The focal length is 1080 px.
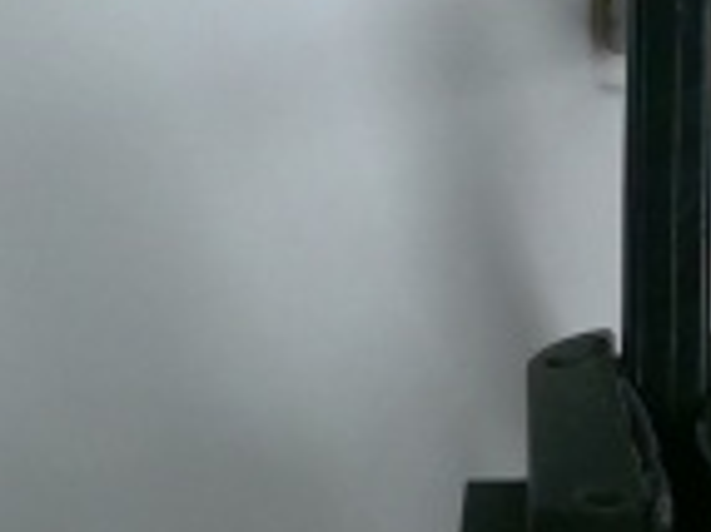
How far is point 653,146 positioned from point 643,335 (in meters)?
0.017

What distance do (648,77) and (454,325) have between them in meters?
0.112

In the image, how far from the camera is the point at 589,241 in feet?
0.665

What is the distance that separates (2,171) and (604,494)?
0.144m

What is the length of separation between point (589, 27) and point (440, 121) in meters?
0.034

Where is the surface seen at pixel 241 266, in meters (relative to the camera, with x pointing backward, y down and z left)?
(-0.199, 0.000, 0.019)

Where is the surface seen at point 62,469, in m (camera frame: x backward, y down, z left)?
(-0.196, 0.035, 0.049)

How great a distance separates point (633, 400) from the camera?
95mm

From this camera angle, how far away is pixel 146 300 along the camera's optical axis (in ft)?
0.648

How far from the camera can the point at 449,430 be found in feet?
0.657

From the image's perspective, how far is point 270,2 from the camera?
0.657ft

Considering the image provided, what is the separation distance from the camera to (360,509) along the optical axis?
0.653 feet

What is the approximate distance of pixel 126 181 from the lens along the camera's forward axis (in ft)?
0.649

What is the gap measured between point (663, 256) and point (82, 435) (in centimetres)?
13.0

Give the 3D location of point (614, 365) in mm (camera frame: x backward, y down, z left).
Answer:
(-109, 10, -27)

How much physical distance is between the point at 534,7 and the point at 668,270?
0.121 metres

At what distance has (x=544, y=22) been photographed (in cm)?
20.3

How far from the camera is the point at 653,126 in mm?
92
